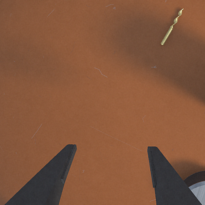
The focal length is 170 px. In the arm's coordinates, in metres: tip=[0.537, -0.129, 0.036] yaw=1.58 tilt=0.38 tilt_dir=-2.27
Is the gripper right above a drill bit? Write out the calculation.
Drill bit: at (171, 28)
Where the gripper would land: (137, 117)
Offset right in the picture: about 0.045 m
Offset up in the picture: about 0.125 m
Picture right, in the arm's axes = (cos(yaw), sin(yaw)) = (cos(1.58), sin(1.58)) = (-0.009, 1.000)
Picture up, in the arm's axes = (-sin(yaw), cos(yaw)) = (-1.000, -0.009)
Move = offset right * picture right + offset up * picture up = 0.045 * (-0.009, 1.000) + 0.125 * (-1.000, -0.009) = (-0.125, 0.044) m
Target = tip + move = (0.537, -0.129) + (-0.125, 0.044) = (0.412, -0.085) m
Length of the move = sqrt((-0.125)^2 + 0.044^2) = 0.133 m
Lined up (within 0.02 m)? 0.133 >= 0.02, so no
